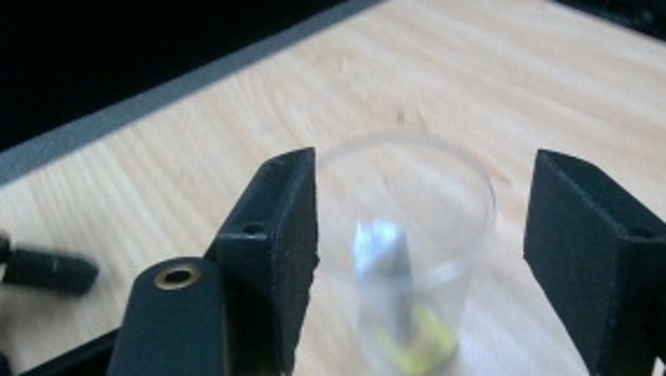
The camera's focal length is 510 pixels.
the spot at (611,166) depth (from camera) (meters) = 0.292
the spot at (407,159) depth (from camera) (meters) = 0.197
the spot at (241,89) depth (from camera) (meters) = 0.404
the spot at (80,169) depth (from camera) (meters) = 0.363
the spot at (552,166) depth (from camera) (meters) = 0.091
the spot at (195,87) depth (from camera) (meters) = 1.310
